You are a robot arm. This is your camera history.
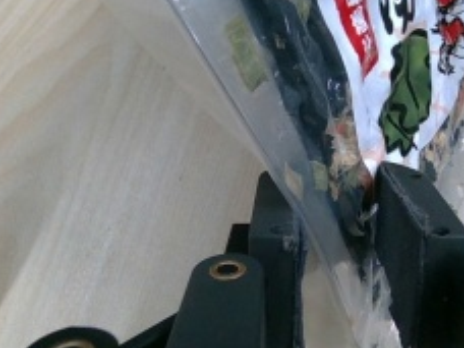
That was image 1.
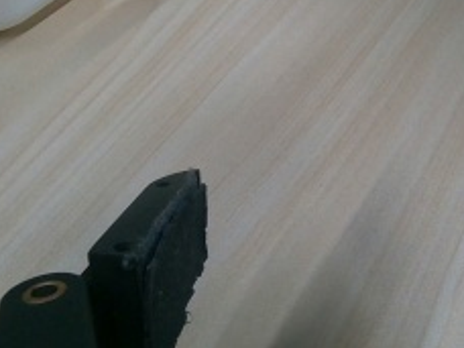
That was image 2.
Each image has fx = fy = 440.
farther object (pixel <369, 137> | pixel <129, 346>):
Pixel <369, 137>.
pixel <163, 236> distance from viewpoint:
7.8 cm.
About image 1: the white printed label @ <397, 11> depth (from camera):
9.6 cm.
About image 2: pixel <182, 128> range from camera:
16.4 cm.
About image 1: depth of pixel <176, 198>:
17.4 cm.
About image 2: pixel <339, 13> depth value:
18.9 cm.
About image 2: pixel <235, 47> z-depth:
18.1 cm.
